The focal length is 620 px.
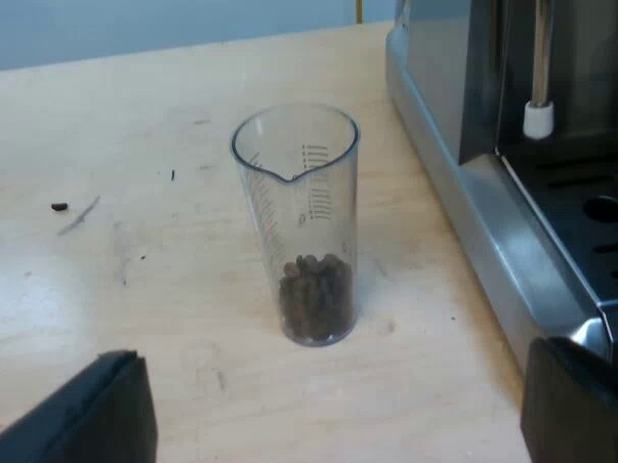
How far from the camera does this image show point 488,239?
290 mm

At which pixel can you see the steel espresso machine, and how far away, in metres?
(464, 196), 0.316 metres

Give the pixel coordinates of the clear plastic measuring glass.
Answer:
(300,226)

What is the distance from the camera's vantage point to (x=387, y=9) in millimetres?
1053

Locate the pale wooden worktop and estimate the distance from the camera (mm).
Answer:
(136,144), 466 mm

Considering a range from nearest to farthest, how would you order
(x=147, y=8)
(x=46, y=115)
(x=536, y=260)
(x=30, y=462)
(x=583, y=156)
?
1. (x=30, y=462)
2. (x=536, y=260)
3. (x=583, y=156)
4. (x=46, y=115)
5. (x=147, y=8)

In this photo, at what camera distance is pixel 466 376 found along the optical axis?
0.29 metres

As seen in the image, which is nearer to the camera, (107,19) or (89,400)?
(89,400)

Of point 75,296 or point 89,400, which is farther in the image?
point 75,296

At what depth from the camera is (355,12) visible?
1.05m

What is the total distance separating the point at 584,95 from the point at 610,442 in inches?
10.28

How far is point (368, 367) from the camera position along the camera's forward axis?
29.9 cm

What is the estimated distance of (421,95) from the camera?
38.9 cm

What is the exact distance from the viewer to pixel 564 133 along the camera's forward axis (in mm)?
324

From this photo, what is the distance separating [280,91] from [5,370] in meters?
0.30

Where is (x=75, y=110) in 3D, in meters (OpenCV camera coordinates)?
(-0.188, -0.098, 0.512)

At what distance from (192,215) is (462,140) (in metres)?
0.17

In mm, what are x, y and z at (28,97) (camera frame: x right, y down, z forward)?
(-236, -112, 536)

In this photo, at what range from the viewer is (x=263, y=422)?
0.922ft

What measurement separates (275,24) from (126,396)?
1001 mm
